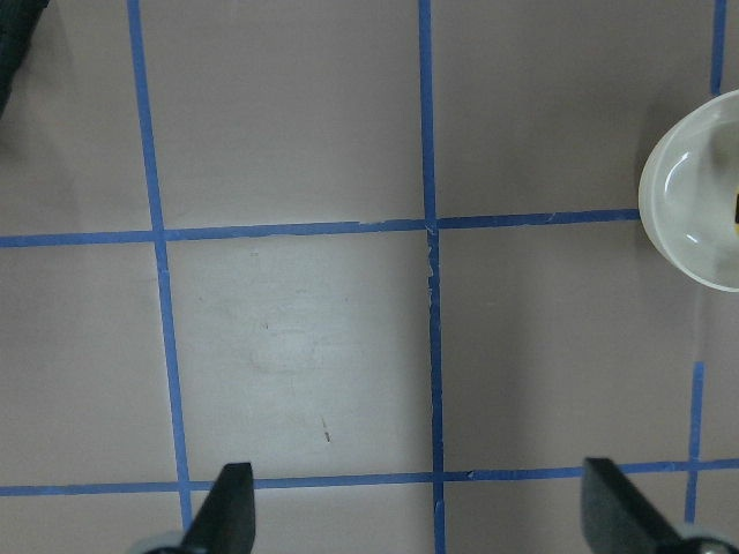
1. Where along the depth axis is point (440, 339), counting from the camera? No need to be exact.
50 centimetres
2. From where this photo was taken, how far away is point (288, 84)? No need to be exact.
45 centimetres
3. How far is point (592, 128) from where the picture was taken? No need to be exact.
46 centimetres
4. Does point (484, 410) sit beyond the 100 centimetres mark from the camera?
no
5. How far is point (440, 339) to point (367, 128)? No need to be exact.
20 centimetres
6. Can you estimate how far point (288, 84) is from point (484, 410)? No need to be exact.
34 centimetres
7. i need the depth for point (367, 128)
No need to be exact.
46 centimetres
